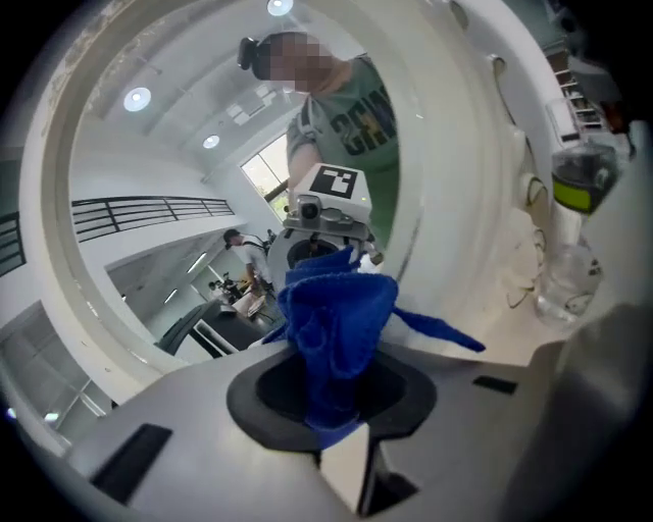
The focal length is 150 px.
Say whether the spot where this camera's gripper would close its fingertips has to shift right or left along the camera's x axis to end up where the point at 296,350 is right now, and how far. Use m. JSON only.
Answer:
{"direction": "left", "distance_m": 0.024}

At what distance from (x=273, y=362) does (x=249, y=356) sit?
0.049ft

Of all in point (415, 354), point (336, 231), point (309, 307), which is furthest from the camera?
point (336, 231)

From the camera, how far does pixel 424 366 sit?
5.7 cm

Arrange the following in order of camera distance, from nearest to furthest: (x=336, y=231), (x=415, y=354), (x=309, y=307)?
(x=415, y=354), (x=309, y=307), (x=336, y=231)

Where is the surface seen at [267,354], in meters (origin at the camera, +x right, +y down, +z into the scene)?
(-0.030, 0.049, 0.071)

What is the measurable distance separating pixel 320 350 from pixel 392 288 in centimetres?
5.4

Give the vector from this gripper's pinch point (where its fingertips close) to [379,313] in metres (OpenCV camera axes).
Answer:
(0.022, -0.024, -0.028)

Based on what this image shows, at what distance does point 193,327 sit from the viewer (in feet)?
1.865

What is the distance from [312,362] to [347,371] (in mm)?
20

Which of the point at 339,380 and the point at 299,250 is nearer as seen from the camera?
the point at 339,380

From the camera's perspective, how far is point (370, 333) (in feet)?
0.253

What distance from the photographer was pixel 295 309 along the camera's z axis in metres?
0.091

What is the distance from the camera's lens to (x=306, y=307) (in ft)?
0.301

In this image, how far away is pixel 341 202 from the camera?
16.3cm

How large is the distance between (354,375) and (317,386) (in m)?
0.024

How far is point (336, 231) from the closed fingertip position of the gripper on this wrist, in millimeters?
104

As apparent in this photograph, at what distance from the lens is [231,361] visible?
62 mm

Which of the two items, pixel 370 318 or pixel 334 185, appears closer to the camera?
pixel 370 318

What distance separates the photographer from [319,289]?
0.091 metres

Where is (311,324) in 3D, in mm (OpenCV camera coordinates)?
(-8, 36, 83)

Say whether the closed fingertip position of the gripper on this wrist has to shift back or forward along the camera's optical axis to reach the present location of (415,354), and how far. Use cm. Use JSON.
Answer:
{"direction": "back", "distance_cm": 4.3}

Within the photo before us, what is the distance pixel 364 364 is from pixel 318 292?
4.8 cm

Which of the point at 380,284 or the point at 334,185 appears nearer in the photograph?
the point at 380,284

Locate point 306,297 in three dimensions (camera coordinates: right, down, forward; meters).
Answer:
(-0.011, 0.022, 0.092)

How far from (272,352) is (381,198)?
48.2cm

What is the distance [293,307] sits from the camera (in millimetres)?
91
